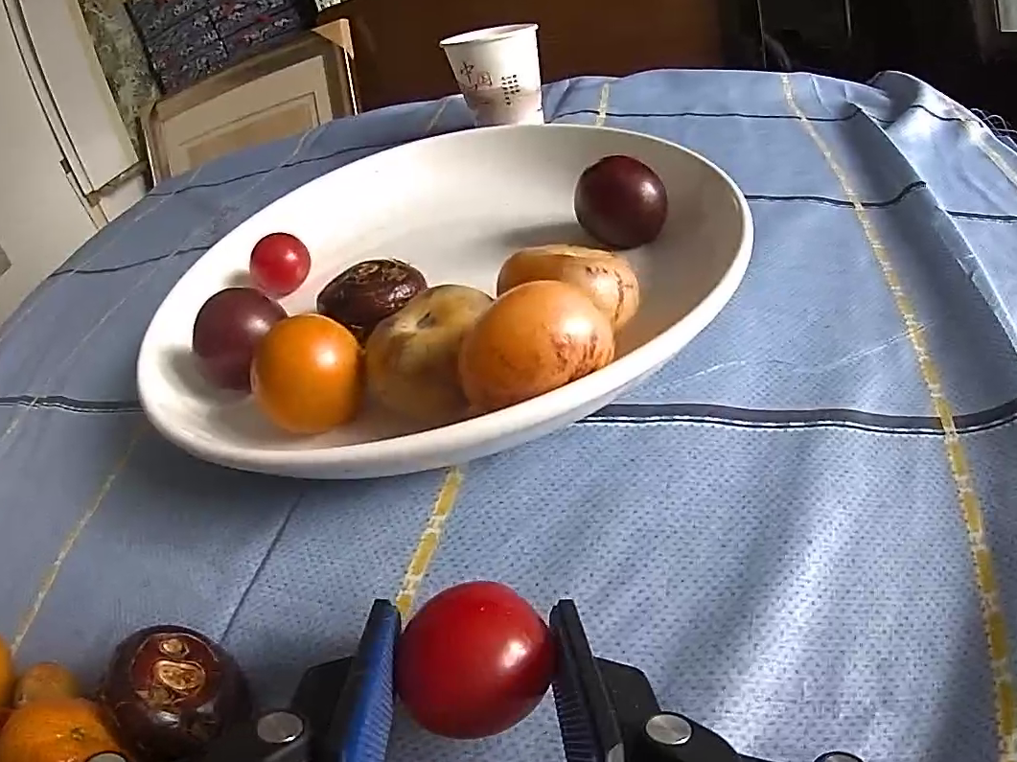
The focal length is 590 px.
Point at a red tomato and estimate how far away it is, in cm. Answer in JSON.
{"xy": [474, 660], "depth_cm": 10.6}
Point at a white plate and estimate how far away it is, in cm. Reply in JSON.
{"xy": [449, 206], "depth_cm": 29.8}
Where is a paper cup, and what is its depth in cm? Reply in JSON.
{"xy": [496, 63], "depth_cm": 34.6}
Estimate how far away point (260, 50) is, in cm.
113.2
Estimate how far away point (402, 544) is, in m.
0.167
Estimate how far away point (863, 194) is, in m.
0.246
